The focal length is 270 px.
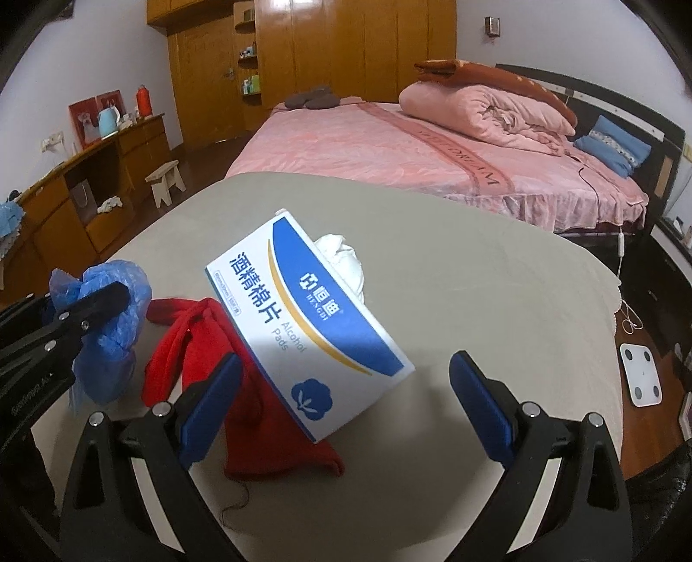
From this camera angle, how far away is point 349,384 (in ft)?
0.345

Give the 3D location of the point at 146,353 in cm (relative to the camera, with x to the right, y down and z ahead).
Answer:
(-15.1, 5.3, 15.3)

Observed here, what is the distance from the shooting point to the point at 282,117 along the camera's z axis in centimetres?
118.4

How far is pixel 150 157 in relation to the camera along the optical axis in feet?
4.917

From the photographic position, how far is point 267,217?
0.893 ft

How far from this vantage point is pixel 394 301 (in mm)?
186

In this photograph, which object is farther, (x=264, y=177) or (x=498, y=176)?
(x=498, y=176)

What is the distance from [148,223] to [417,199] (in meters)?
1.813

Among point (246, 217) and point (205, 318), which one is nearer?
point (205, 318)

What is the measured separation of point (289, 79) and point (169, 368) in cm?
307.7

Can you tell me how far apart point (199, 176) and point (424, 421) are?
2.487 m

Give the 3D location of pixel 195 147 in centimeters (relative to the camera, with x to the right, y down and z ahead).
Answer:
(-207.6, -187.0, 285.8)

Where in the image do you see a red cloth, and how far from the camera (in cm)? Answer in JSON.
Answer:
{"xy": [190, 346], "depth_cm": 13.7}

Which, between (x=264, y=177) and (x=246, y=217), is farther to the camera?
(x=264, y=177)

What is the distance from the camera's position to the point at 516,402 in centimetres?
6.9

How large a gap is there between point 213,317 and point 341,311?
8.7cm

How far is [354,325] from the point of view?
0.373 feet

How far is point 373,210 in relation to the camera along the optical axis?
0.269 meters
